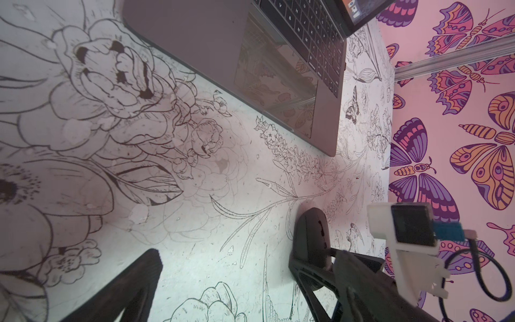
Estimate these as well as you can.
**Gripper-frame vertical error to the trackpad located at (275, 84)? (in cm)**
Up by 6.6 cm

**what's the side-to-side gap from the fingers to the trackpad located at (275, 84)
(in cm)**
Right by 3.0 cm

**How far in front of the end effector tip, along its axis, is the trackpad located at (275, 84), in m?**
Around 0.151 m

